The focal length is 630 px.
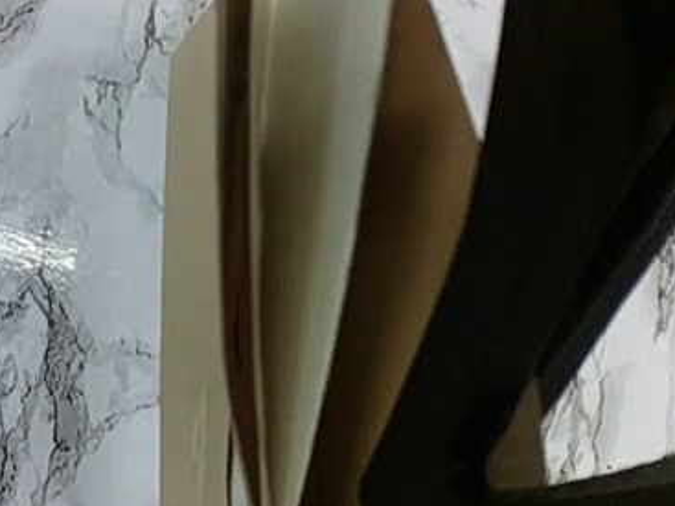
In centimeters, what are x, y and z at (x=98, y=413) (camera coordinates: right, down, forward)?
(-9.1, 6.2, 22.7)

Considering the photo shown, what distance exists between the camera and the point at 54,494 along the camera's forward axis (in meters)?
0.220

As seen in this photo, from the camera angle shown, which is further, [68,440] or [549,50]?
[68,440]

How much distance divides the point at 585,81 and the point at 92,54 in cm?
22.3

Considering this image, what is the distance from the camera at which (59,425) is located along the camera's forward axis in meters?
0.221

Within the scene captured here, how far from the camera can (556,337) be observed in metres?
0.058

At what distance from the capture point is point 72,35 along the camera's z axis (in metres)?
0.222

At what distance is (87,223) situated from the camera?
8.87 inches

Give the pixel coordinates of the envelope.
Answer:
(190,376)

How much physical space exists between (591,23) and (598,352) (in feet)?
1.005

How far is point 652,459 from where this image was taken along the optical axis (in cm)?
33.3

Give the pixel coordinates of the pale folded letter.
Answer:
(331, 173)

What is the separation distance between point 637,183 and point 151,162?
0.208m

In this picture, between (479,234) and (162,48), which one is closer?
(479,234)

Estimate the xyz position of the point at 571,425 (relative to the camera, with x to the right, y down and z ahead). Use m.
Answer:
(0.124, 0.088, 0.309)

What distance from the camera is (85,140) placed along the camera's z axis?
225 millimetres

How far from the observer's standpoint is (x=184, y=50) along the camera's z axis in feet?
0.763

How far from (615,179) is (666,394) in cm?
34.7
